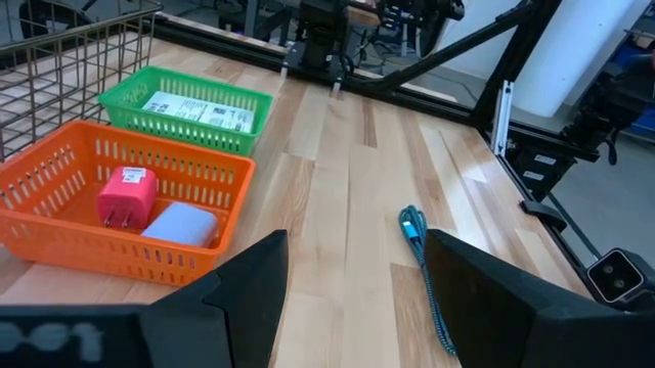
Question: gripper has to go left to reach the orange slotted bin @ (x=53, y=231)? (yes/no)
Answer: Yes.

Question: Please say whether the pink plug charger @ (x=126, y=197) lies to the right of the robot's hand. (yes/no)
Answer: No.

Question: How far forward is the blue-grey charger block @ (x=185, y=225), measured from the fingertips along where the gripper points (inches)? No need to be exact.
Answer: 5

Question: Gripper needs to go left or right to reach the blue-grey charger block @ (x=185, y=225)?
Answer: left

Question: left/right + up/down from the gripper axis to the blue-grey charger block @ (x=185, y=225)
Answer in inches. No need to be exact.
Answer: left by 5 / down by 2

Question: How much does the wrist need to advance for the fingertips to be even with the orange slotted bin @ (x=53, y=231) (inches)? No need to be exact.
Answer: 3

